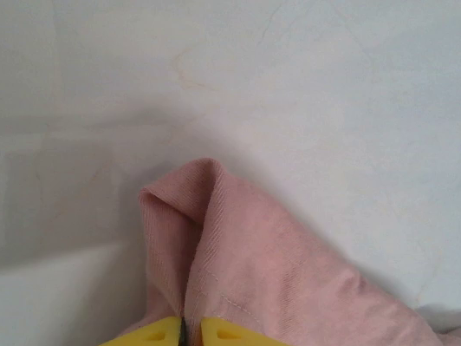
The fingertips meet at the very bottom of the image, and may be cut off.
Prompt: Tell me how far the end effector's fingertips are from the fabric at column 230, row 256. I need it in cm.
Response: roughly 3 centimeters

